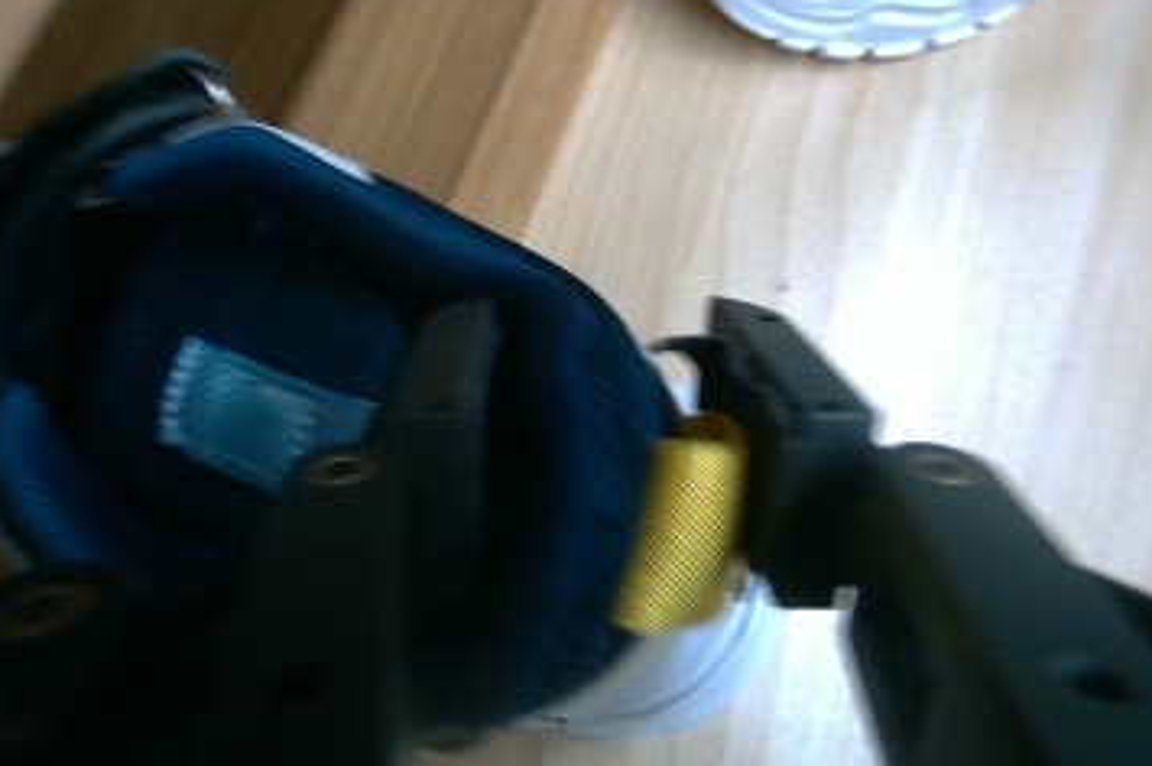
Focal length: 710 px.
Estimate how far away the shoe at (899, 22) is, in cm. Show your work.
Physical span ≈ 8.0 cm
Endpoints: (735, 22), (1001, 22)
Span in pixels = 1001 - 735 = 266 px
Distance = focal length · physical span / span in pixels = 710 · 8.0 / 266 = 21.4 cm
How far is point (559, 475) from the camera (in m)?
0.087
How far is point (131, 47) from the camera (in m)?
0.212
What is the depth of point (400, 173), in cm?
19.9
